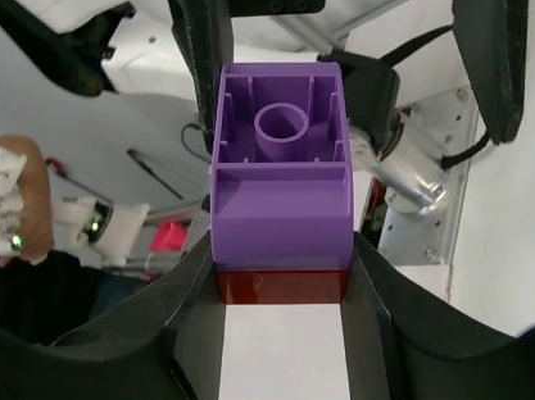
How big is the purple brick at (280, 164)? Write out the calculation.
Physical size ≈ 5.4 cm
Edges: (279, 65), (283, 270)
Apparent size = √((283 − 279)² + (270 − 65)²) = 205 px
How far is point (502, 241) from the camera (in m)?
0.423
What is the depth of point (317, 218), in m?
0.110
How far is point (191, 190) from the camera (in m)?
2.060
